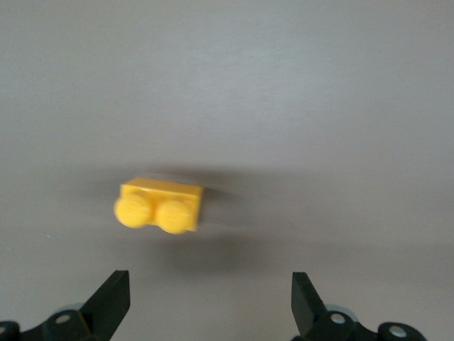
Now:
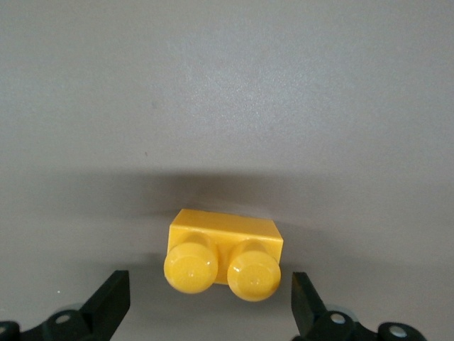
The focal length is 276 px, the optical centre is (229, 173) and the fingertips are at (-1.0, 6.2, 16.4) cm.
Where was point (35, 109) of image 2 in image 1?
[29, 103]
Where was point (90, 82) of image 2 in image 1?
[69, 82]
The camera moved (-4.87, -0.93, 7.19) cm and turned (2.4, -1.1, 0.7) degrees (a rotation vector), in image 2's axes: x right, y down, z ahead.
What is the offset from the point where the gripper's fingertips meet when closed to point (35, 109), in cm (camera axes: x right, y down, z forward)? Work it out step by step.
In image 1: (29, 103)
Lens distortion: small
Without the rotation = (29, 103) rotated by (-2.4, 1.1, -0.7) degrees = (38, 118)
Parallax in y = 118 - 109 = 9 px, too small to triangulate
Depth ≈ 17.4 cm
Right of the camera ≈ -12.4 cm
Down from the camera ≈ -4.1 cm
Offset = (right, down, depth) - fingertips = (-12.4, -4.1, 17.4) - (-1.0, 6.2, 16.4) = (-11.4, -10.3, 1.0) cm
Is that point where the fingertips would close? no
